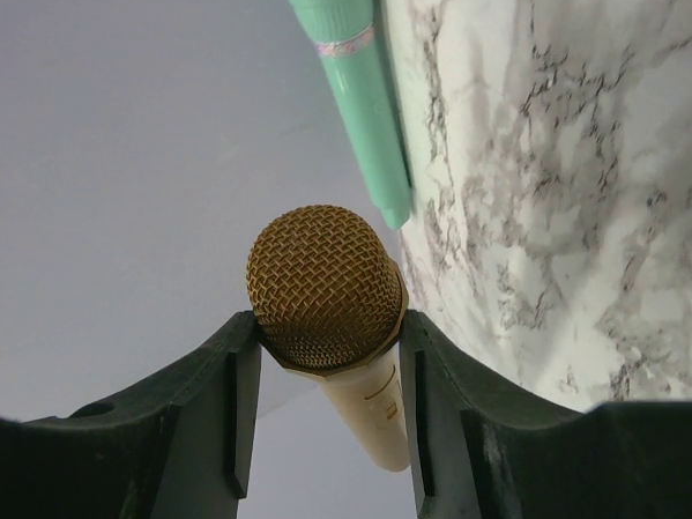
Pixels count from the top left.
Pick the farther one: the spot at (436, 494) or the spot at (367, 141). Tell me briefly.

The spot at (367, 141) is the more distant one.

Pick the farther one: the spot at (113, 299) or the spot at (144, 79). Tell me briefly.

The spot at (113, 299) is the more distant one.

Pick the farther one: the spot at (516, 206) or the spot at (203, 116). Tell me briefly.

The spot at (203, 116) is the more distant one.

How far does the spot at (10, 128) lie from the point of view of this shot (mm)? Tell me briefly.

Maybe 253 millimeters.

